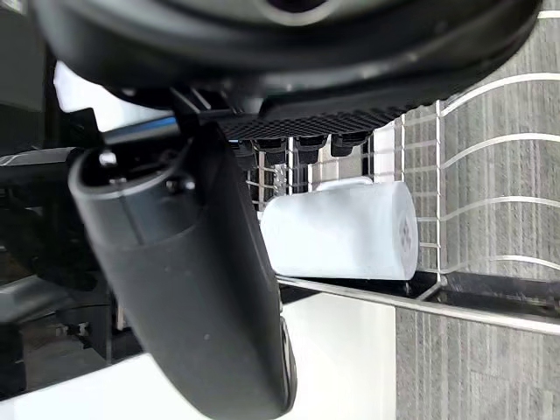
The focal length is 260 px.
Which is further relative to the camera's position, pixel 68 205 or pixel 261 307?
pixel 68 205

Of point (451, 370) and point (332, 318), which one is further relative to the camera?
point (451, 370)

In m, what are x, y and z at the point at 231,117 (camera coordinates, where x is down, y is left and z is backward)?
(-0.023, 0.013, -0.065)

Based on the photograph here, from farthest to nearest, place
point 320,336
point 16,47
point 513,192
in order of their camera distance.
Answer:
point 513,192
point 320,336
point 16,47

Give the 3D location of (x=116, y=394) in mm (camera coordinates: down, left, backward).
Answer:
(140, 129, -200)

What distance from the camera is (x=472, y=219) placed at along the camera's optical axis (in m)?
0.559

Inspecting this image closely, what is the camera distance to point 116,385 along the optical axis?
0.200m

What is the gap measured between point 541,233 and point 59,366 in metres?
0.713

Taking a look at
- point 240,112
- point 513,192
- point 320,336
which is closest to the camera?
point 240,112

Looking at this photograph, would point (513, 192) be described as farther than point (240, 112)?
Yes

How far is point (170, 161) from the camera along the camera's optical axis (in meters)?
0.049

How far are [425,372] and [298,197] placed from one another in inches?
24.86

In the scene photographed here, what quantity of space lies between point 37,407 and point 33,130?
17.9cm

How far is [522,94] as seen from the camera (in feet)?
1.675

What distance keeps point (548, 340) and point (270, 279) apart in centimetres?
67.2

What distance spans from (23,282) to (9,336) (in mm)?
34

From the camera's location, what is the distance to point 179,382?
64mm

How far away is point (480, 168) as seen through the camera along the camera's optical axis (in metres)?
0.553

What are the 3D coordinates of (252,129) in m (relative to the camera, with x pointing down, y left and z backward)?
(-0.026, 0.010, -0.081)

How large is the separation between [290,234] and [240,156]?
9.9 cm

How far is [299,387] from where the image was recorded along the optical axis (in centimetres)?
37.0

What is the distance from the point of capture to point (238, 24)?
0.124ft

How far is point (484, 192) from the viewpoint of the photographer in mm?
548
